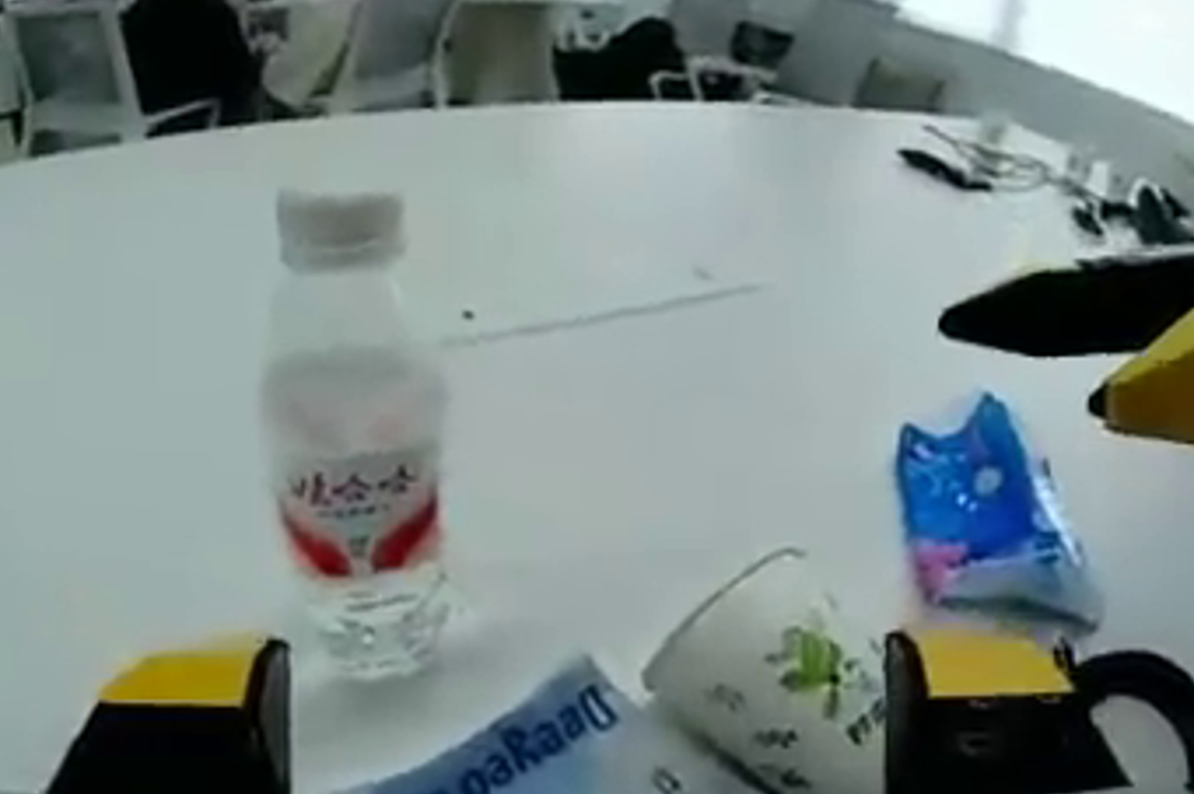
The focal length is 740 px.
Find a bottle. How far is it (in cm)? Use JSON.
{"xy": [355, 386], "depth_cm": 18.3}
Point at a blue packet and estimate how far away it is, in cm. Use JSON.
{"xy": [992, 543], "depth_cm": 30.0}
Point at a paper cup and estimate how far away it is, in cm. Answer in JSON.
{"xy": [765, 673], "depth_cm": 19.8}
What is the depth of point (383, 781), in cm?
18.7
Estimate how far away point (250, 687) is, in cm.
8.9
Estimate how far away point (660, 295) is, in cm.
54.1
